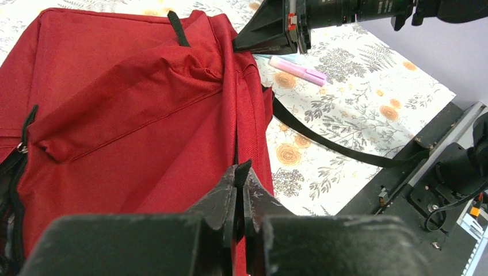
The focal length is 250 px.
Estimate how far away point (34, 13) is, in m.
0.445
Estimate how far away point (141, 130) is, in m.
0.282
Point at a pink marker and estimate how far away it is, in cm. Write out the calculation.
Location: (299, 68)
Edges: (270, 58), (326, 81)
Apparent size = sqrt((326 - 270)^2 + (81 - 58)^2) = 61 px
Actual size ≈ 12.1 cm
Distance from the camera = focal length * actual size / apparent size = 250 * 12.1 / 61 = 49.6 cm
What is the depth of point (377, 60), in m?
0.599
